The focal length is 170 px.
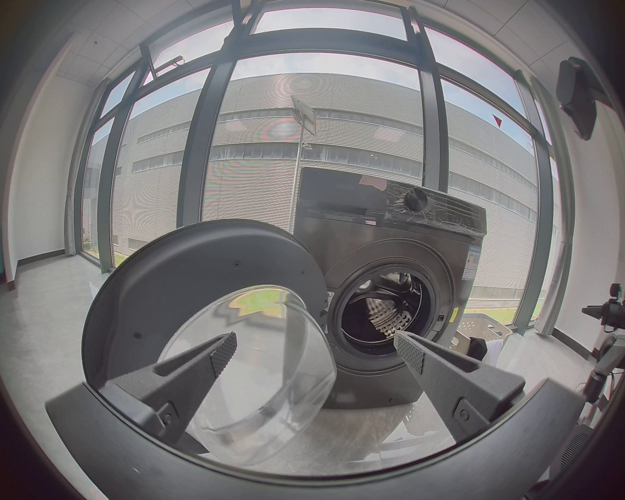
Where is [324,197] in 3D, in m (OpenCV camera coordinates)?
(0.030, -0.120, 0.375)

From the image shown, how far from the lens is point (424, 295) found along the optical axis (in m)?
0.441

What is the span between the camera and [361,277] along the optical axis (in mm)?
408

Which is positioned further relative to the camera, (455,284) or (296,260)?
(455,284)

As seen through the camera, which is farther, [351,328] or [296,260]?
[351,328]

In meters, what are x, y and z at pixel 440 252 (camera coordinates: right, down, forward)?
(0.352, 0.006, 0.392)

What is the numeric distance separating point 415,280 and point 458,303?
0.606 ft

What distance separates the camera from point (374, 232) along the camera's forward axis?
0.385 metres

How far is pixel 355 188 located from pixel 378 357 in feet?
1.603

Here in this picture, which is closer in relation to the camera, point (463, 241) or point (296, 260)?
point (296, 260)

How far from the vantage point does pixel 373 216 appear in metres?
0.377

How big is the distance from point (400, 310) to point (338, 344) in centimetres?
22.8

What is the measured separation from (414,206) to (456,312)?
14.77 inches

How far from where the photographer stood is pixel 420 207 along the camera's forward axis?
36.8 cm

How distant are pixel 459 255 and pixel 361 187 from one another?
34.8 centimetres

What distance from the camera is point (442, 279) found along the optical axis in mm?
407

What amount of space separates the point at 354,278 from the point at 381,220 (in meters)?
0.155

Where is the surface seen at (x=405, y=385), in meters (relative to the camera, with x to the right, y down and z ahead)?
(0.336, 0.482, 0.453)

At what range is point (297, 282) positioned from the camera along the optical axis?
28.6 cm

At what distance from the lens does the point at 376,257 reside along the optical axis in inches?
15.69

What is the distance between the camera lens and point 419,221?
1.233 feet
